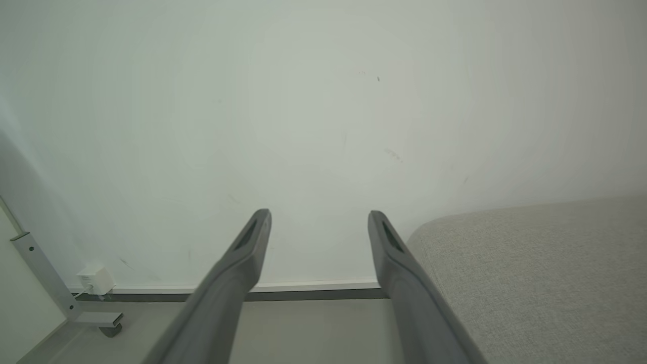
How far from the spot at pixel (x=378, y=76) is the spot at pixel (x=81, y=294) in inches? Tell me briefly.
Around 49.6 inches.

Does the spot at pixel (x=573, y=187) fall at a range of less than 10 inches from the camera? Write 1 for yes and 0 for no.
0

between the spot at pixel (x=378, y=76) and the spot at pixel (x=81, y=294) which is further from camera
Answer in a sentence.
The spot at pixel (x=81, y=294) is the farther one.

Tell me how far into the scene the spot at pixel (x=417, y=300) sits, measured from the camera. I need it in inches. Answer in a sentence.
I'd say 2.9 inches.

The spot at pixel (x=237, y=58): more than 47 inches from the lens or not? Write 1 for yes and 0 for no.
0

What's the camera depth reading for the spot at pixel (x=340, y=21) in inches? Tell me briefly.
18.5 inches, roughly.

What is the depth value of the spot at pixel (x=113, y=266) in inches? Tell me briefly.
33.4 inches or so.

